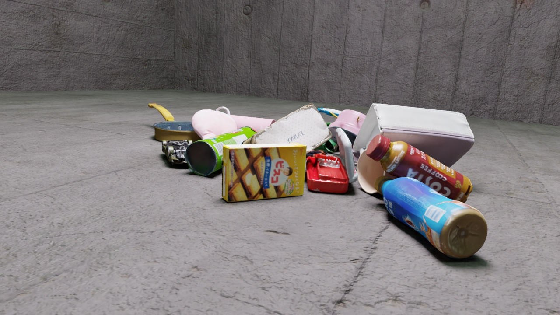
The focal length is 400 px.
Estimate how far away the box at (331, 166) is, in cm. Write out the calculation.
Opposite edges: (337, 127), (337, 193)
Actual size ≈ 13.0 cm
Apparent size = 193 - 127 = 66 px
Distance = focal length × actual size / apparent size = 400 × 13.0 / 66 = 78.8 cm
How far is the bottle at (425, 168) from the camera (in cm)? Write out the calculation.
Opposite edges: (368, 143), (468, 195)
Actual size ≈ 18.3 cm
Apparent size = √((468 - 368)² + (195 - 143)²) = 113 px
Distance = focal length × actual size / apparent size = 400 × 18.3 / 113 = 64.8 cm
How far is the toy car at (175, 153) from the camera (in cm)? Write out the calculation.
Opposite edges: (161, 141), (192, 142)
Actual size ≈ 6.7 cm
Apparent size = √((192 - 161)² + (142 - 141)²) = 31 px
Distance = focal length × actual size / apparent size = 400 × 6.7 / 31 = 86.5 cm
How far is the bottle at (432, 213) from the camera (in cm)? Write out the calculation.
Opposite edges: (376, 183), (486, 238)
Actual size ≈ 17.2 cm
Apparent size = √((486 - 376)² + (238 - 183)²) = 123 px
Distance = focal length × actual size / apparent size = 400 × 17.2 / 123 = 55.9 cm
